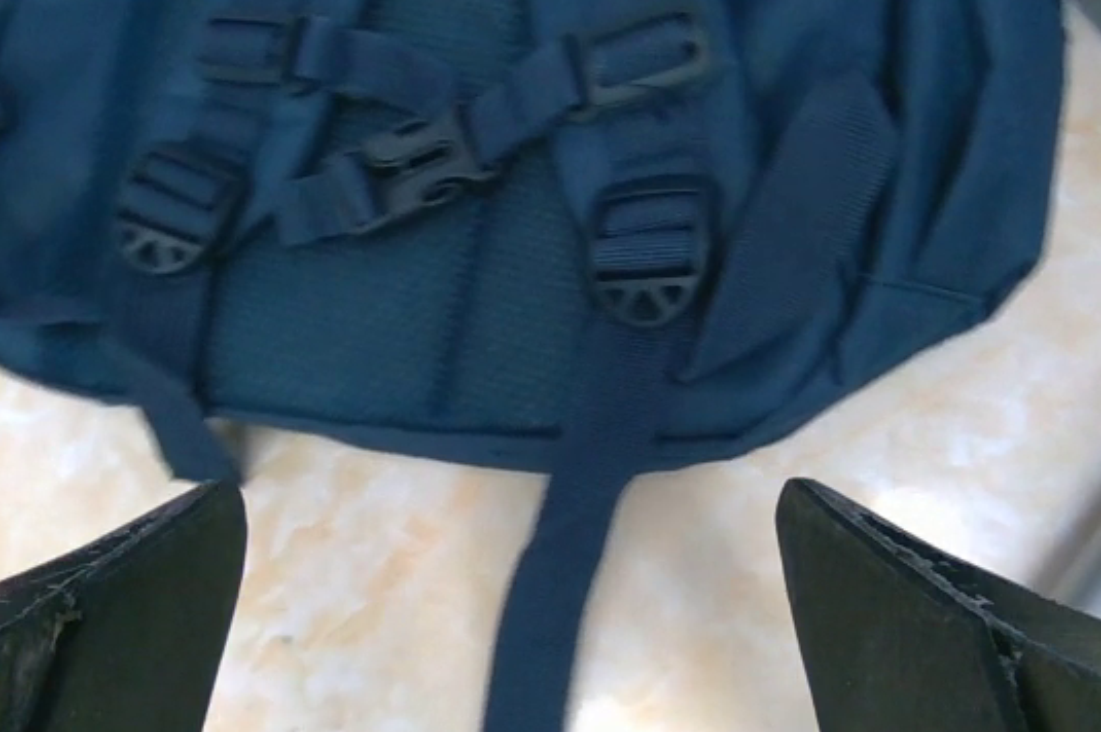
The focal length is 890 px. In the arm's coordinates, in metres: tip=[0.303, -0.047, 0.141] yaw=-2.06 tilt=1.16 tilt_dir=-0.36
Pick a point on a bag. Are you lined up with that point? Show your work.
Bag: pixel (480, 167)
Going straight down, the gripper lands at: (616, 539)
Offset right in the picture ≈ -0.031 m
Offset up in the picture ≈ 0.101 m
Picture right, in the arm's axes = (cos(yaw), sin(yaw)) = (cos(-2.06), sin(-2.06)) = (-0.470, -0.883)
Picture up, in the arm's axes = (-sin(yaw), cos(yaw)) = (0.883, -0.470)
Move = offset right × picture right + offset up × picture up = -0.031 × (-0.470, -0.883) + 0.101 × (0.883, -0.470) = (0.104, -0.020) m
New position = tip + move = (0.303, -0.047) + (0.104, -0.020) = (0.407, -0.067) m
Length of the move = √(0.104² + (-0.020)²) = 0.106 m
Lined up (within 0.02 m)? 0.106 ≥ 0.02, so no
